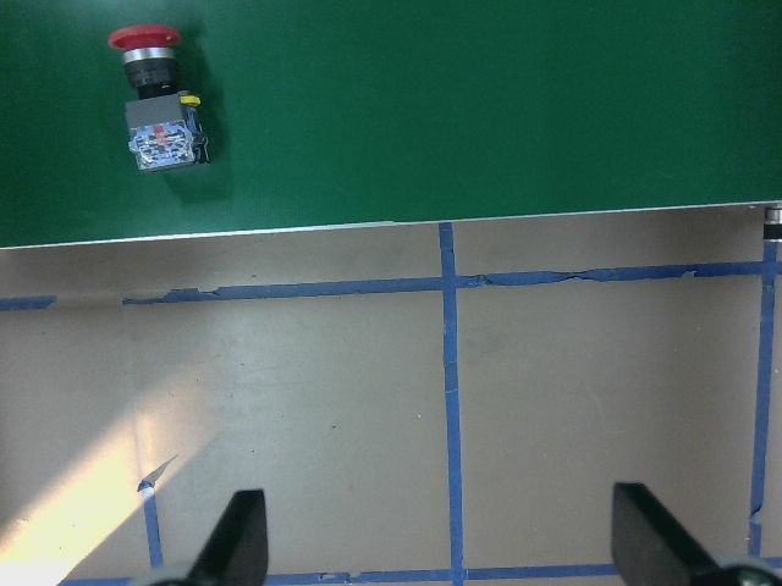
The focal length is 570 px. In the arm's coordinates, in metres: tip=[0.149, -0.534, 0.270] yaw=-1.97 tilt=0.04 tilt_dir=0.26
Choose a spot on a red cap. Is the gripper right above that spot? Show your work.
Red cap: pixel (142, 36)
Spot straight below the gripper: (419, 340)
Error right in the image ≈ -0.158 m
Error up in the image ≈ 0.195 m
Image right, in the arm's axes = (cos(yaw), sin(yaw)) = (cos(-1.97), sin(-1.97)) = (-0.389, -0.921)
Image up, in the arm's axes = (-sin(yaw), cos(yaw)) = (0.921, -0.389)
Move = error right * image right + error up * image up = -0.158 * (-0.389, -0.921) + 0.195 * (0.921, -0.389) = (0.241, 0.070) m
Goal = tip + move = (0.149, -0.534) + (0.241, 0.070) = (0.390, -0.464) m
Distance to move = sqrt(0.241^2 + 0.070^2) = 0.251 m
Lined up (within 0.02 m)? 0.251 >= 0.02, so no
